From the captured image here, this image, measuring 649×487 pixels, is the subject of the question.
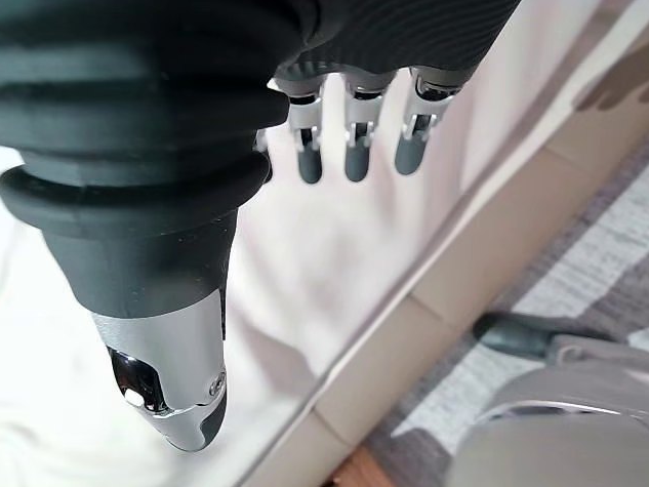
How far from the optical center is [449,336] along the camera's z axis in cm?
39.2

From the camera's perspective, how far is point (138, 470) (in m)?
0.312

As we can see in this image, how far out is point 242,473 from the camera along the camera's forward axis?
383 mm

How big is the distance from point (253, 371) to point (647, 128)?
46.1 cm

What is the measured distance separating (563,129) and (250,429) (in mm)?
454

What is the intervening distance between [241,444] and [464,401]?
1.342 feet

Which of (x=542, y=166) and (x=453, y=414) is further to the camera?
(x=453, y=414)

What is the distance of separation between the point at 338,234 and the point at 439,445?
1.691 feet

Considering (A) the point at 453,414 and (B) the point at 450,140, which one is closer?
(B) the point at 450,140

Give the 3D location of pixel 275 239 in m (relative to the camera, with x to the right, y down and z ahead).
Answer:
(-0.042, -0.003, 0.271)

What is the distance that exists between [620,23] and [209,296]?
466 mm

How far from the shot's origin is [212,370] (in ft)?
0.227

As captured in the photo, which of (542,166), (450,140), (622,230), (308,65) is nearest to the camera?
(308,65)

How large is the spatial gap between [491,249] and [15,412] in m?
0.555

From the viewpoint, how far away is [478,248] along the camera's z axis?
0.367 meters

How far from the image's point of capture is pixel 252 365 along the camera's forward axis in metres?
0.303

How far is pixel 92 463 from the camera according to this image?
30.6 cm

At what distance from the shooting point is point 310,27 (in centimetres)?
6.5

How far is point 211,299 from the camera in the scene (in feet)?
0.203

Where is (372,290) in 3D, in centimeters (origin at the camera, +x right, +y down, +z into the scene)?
(4.8, 4.7, 31.9)

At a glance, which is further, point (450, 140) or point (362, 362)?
point (362, 362)

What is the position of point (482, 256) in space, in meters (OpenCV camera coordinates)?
(0.175, 0.015, 0.368)

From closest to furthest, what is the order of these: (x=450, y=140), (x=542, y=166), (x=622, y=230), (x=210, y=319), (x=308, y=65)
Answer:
(x=210, y=319)
(x=308, y=65)
(x=450, y=140)
(x=542, y=166)
(x=622, y=230)
